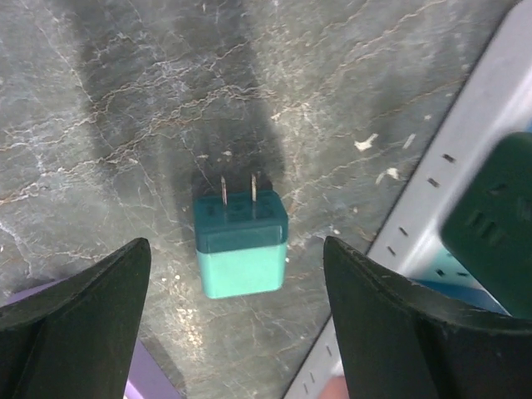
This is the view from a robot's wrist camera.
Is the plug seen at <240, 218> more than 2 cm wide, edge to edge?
yes

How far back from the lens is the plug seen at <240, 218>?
about 15.5 cm

